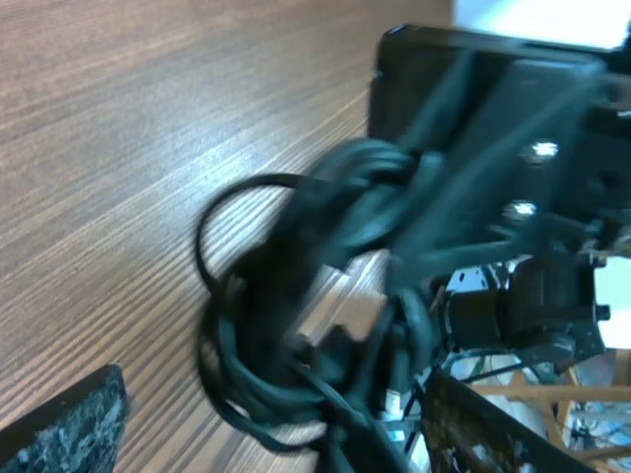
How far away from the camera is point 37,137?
0.249 metres

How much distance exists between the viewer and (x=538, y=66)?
0.410ft

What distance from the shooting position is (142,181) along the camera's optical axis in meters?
0.292

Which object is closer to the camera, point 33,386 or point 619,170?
point 619,170

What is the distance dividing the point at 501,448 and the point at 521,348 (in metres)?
0.373

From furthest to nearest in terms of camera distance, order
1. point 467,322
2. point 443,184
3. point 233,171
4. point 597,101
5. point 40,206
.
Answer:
point 467,322
point 233,171
point 40,206
point 597,101
point 443,184

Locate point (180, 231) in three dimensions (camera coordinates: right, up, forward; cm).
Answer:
(-9.9, 0.3, 30.4)

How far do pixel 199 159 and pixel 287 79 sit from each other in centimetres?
14.5

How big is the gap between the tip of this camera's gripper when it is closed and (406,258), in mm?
48

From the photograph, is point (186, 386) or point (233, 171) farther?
point (233, 171)

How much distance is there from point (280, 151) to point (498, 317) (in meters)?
0.259

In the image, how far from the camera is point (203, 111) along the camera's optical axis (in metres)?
0.340

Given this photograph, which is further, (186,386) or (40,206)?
(186,386)

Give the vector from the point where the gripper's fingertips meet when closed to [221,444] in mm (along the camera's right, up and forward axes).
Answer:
(-57, -111, 197)

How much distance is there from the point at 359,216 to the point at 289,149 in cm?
29.3

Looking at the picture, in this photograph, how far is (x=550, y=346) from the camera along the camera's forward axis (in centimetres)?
37.1

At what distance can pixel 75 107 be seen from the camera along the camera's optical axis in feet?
0.885

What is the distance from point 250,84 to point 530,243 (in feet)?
0.994

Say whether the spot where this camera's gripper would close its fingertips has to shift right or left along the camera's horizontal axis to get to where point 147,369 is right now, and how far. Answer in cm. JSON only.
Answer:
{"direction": "left", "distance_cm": 10.0}

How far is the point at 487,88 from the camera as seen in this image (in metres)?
0.136

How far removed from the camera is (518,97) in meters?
0.123

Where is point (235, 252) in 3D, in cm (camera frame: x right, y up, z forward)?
(-6.3, -1.3, 33.3)

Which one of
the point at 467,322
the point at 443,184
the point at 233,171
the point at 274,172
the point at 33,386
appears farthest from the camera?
the point at 467,322

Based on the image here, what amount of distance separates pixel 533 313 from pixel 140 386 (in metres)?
0.320

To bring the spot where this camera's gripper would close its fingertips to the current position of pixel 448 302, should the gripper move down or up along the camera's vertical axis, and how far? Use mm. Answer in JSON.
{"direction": "down", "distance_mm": 35}

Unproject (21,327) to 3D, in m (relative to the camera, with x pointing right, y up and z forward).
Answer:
(-0.164, -0.051, 0.224)

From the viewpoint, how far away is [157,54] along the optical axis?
1.056ft
